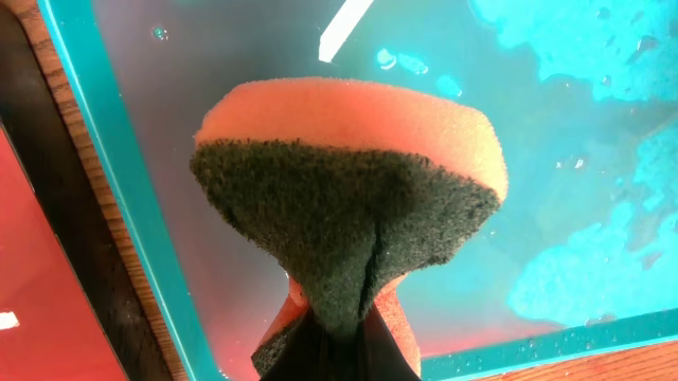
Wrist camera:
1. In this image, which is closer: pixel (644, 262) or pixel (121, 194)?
Looks like pixel (121, 194).
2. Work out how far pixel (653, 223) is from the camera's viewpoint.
That's 23.1 cm.
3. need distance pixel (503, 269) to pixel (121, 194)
They're about 23.0 cm apart.
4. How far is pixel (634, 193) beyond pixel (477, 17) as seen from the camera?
The gap is 5.3 cm.
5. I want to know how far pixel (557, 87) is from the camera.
That's 18.5 cm.
